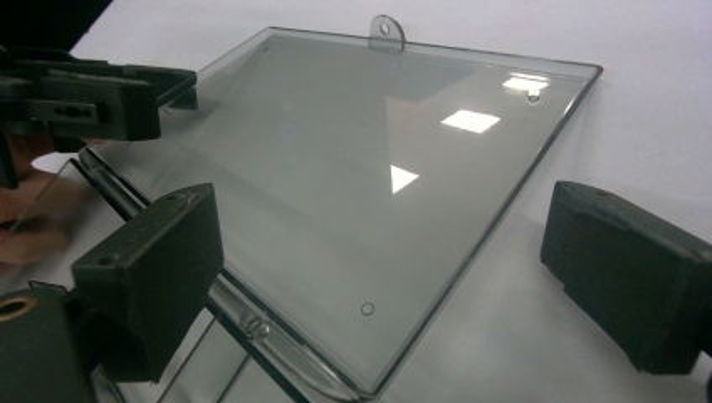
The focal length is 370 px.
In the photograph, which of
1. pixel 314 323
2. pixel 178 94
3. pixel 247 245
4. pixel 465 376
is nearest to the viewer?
pixel 465 376

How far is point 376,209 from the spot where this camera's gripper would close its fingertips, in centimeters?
2.7

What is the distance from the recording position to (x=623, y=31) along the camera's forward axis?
0.128 metres

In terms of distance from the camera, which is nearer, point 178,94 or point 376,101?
point 376,101

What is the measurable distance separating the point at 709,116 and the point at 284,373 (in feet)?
0.440

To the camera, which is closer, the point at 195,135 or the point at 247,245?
the point at 247,245

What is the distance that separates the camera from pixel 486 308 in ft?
0.353

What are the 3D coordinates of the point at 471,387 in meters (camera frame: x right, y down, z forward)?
(0.032, 0.052, 0.101)

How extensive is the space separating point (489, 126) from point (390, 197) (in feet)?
0.146

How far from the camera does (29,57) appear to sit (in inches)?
7.70

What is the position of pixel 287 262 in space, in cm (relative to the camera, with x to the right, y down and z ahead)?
(-2.7, 2.4, 14.5)

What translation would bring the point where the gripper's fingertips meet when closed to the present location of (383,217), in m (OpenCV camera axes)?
(0.002, 0.000, 0.024)

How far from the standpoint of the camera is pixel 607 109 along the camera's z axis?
0.118m

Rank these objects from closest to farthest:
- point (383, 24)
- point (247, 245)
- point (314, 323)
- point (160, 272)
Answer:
point (160, 272), point (314, 323), point (247, 245), point (383, 24)

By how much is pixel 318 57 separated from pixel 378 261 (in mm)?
124

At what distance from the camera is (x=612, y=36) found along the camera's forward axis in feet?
0.423

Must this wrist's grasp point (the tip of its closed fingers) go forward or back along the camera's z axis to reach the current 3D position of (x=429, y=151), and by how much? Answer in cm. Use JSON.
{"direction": "forward", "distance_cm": 2.8}

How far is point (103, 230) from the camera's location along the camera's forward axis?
0.191 metres

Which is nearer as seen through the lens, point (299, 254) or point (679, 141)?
point (679, 141)

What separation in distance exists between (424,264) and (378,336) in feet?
0.090

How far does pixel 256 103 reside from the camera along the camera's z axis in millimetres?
204

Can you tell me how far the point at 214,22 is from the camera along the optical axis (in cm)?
27.6

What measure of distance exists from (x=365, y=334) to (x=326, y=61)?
141 millimetres

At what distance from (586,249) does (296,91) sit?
0.513 ft

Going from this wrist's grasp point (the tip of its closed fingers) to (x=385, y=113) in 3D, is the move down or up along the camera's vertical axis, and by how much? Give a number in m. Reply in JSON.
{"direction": "up", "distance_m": 0.045}

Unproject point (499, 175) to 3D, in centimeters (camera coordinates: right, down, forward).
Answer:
(4.9, -0.9, 12.4)

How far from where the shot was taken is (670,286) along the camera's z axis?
0.061 metres
